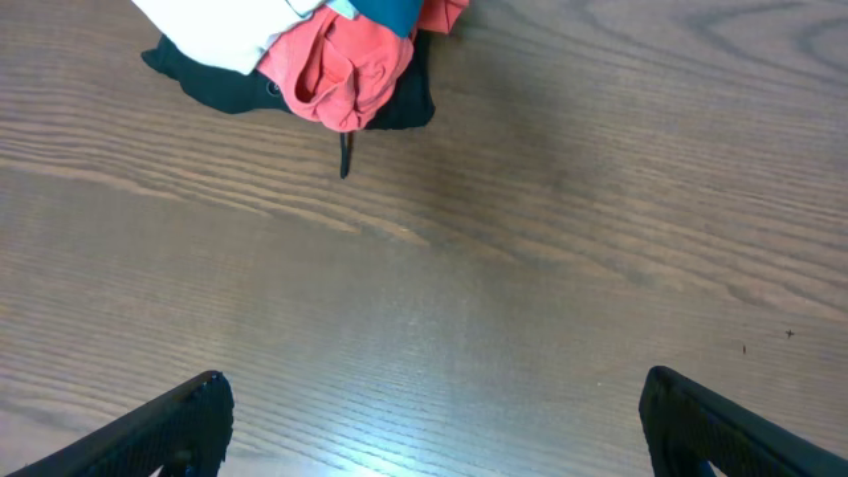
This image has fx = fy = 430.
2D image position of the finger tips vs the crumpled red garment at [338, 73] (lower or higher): lower
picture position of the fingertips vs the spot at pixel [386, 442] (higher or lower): higher
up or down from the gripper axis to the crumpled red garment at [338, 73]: up
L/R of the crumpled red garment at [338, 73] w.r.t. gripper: left
